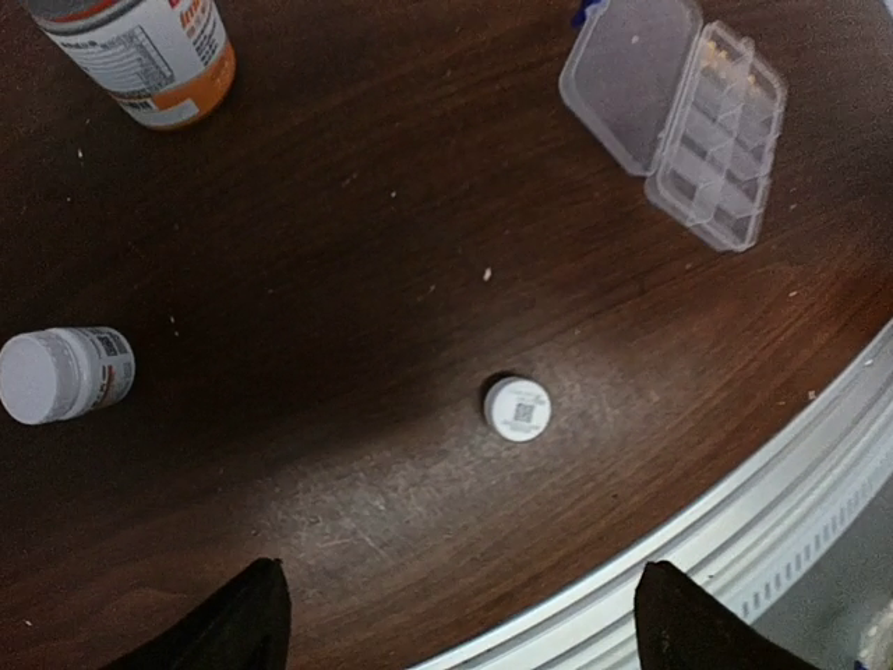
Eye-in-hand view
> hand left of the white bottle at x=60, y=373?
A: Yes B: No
B
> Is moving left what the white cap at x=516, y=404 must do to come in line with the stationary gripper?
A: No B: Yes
B
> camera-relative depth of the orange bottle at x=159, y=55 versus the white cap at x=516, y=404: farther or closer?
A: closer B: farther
A
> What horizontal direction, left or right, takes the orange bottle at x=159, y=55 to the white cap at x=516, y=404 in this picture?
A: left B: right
B
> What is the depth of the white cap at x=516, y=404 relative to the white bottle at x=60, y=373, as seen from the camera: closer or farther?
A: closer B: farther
B
